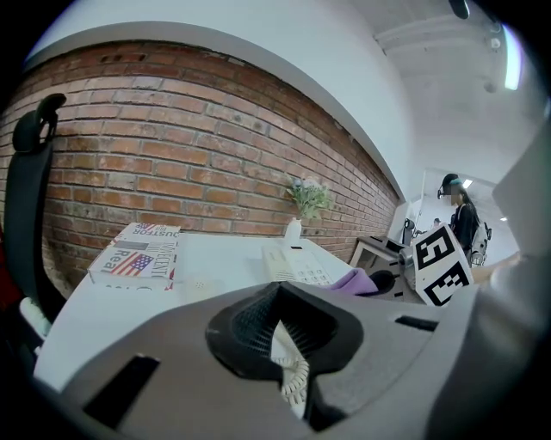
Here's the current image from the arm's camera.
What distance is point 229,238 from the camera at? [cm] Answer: 49.0 cm
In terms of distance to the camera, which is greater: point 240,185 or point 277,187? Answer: point 277,187
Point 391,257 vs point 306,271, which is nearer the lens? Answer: point 306,271
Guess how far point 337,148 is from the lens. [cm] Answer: 67.3 cm
